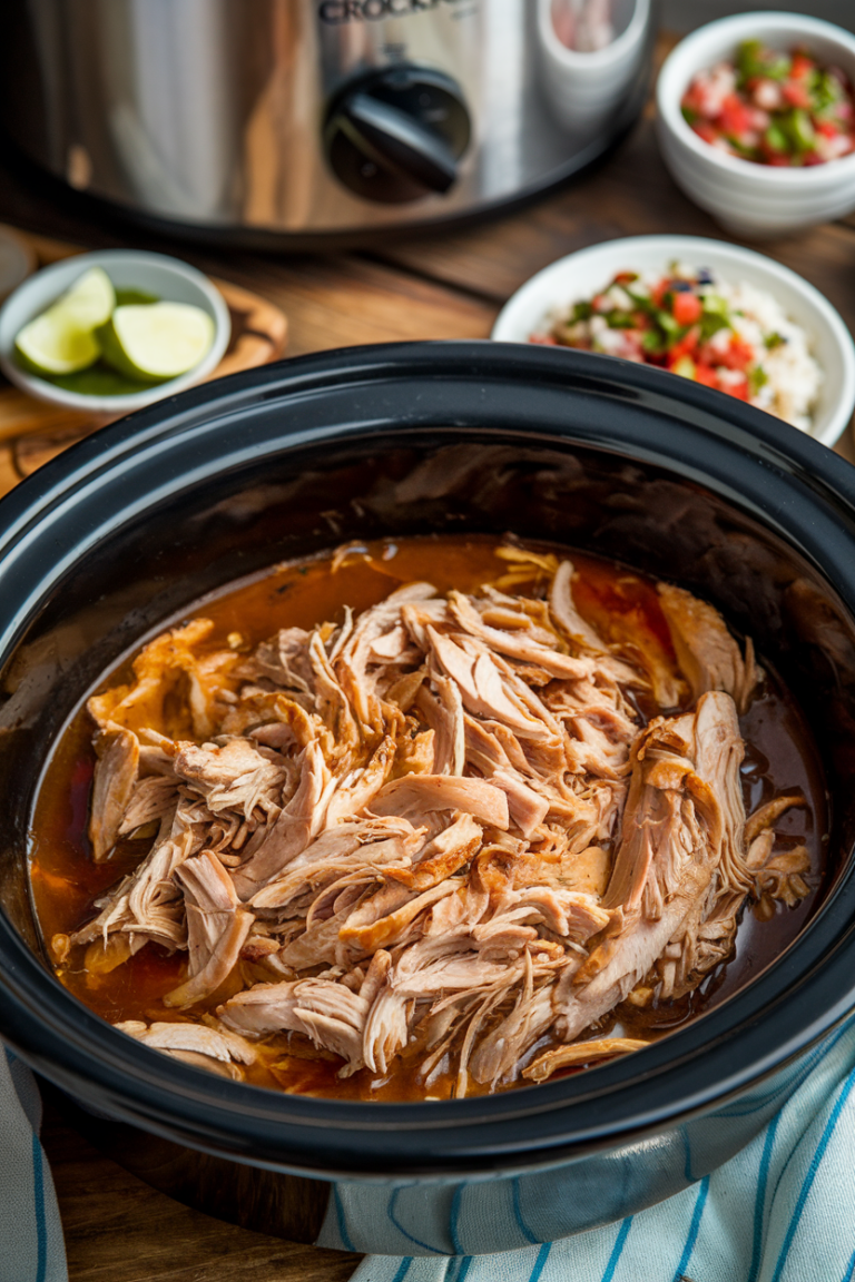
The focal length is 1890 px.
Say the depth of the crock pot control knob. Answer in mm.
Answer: Close to 782mm.
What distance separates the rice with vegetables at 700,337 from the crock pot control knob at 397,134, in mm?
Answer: Approximately 155mm.
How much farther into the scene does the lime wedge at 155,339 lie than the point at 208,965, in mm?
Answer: The lime wedge at 155,339 sits 207mm further back.
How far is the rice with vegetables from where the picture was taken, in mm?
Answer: It's roughly 813mm from the lens.
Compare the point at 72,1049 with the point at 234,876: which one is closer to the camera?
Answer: The point at 72,1049 is closer.
